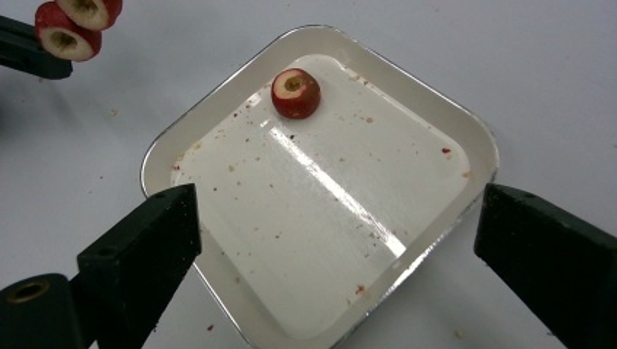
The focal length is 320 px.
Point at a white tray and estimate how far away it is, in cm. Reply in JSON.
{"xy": [336, 191], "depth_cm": 17.0}
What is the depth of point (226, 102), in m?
0.203
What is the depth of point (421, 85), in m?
0.169
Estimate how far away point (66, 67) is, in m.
0.196
